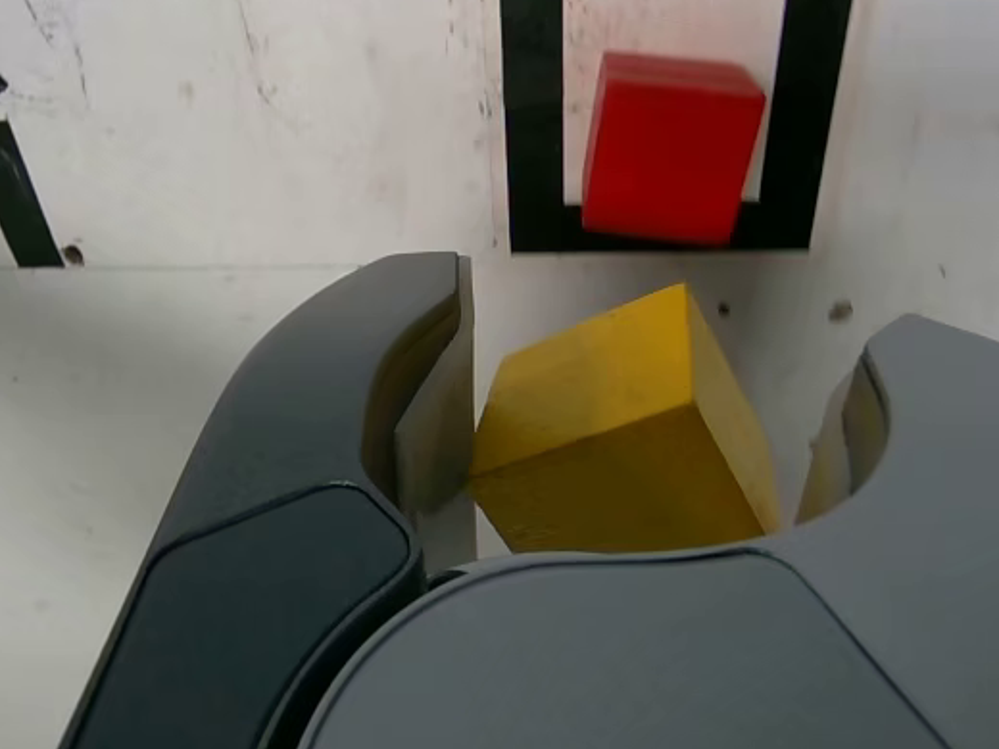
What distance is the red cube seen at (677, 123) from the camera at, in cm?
19.5
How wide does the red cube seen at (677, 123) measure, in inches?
1.7
